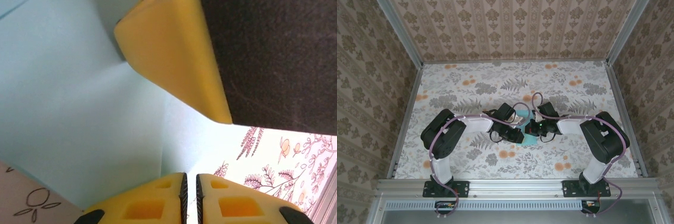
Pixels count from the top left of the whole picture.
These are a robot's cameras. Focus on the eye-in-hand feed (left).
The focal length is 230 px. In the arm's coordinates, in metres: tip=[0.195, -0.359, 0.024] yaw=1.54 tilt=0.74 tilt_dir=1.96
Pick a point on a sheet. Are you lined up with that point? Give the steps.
Sheet: at (66, 86)
Going straight down, the gripper lands at: (177, 174)
Error right in the image ≈ -0.040 m
Error up in the image ≈ 0.043 m
Image right, in the arm's axes = (cos(yaw), sin(yaw)) = (cos(1.54), sin(1.54)) = (0.031, 1.000)
Image up, in the arm's axes = (-sin(yaw), cos(yaw)) = (-1.000, 0.031)
Move = error right × image right + error up × image up = -0.040 × (0.031, 1.000) + 0.043 × (-1.000, 0.031) = (-0.044, -0.039) m
Goal = tip + move = (0.195, -0.359) + (-0.044, -0.039) = (0.151, -0.398) m
Length of the move = √((-0.044)² + (-0.039)²) = 0.059 m
Lined up (within 0.02 m)? 0.059 ≥ 0.02, so no
